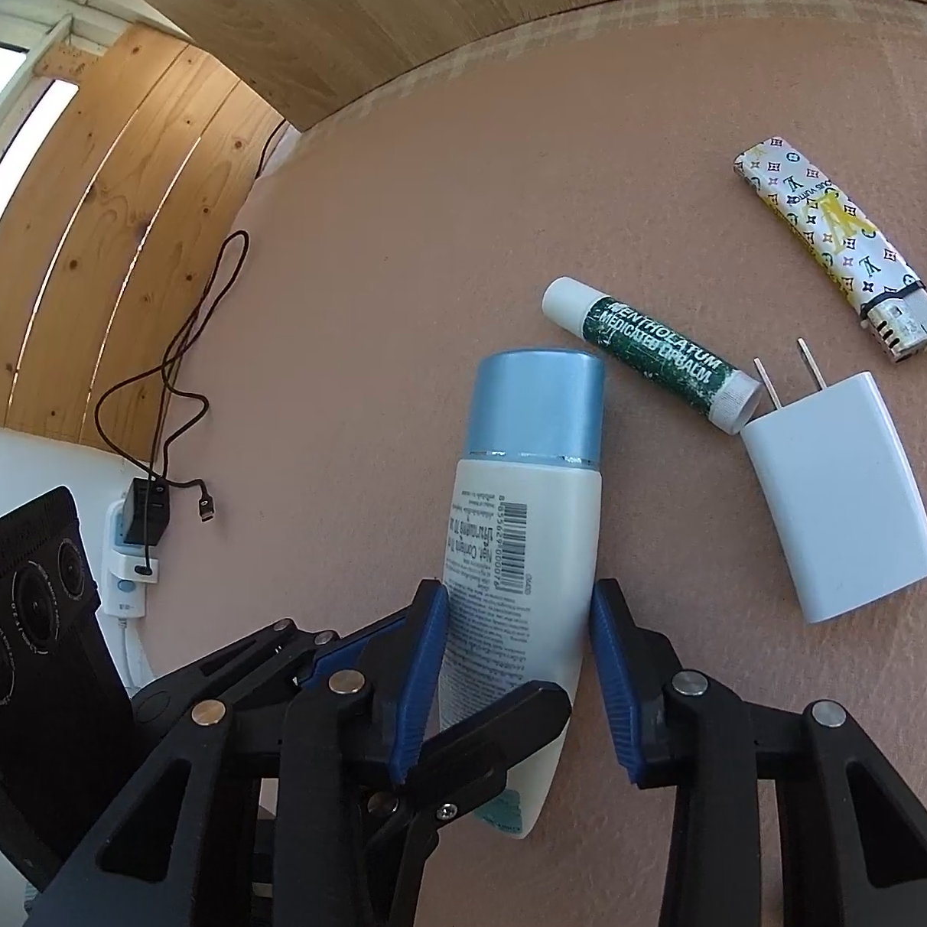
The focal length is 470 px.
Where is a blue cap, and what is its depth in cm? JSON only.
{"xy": [536, 408], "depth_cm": 11.3}
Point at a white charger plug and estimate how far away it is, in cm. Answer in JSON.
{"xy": [839, 492], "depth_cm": 8.1}
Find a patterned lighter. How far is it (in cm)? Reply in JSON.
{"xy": [839, 243], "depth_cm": 9.5}
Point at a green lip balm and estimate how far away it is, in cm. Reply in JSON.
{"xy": [656, 353], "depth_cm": 11.6}
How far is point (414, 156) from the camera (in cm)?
22.2
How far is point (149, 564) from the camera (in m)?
0.311
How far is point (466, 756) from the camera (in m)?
0.084
